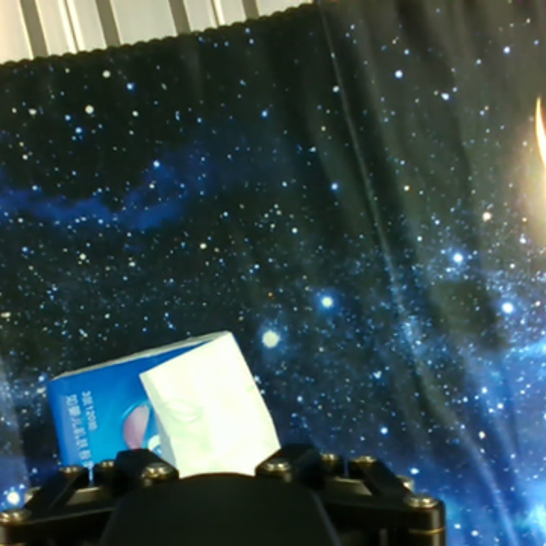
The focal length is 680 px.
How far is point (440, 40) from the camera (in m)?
0.394
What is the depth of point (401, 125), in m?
0.389
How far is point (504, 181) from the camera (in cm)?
39.3
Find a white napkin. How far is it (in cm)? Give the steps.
Position in the image: (217, 431)
Edges: (161, 439), (259, 394)
Size in the image = sqrt((259 - 161)^2 + (439 - 394)^2) = 108 px
Physical size ≈ 4.9 cm
Distance from the camera = focal length * physical size / size in the image = 680 * 4.9 / 108 = 30.9 cm
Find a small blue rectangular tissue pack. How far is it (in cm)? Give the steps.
Position in the image: (105, 423)
Edges: (128, 357), (153, 449)
Size in the image = sqrt((153 - 128)^2 + (449 - 357)^2) = 95 px
Physical size ≈ 4.4 cm
Distance from the camera = focal length * physical size / size in the image = 680 * 4.4 / 95 = 31.5 cm
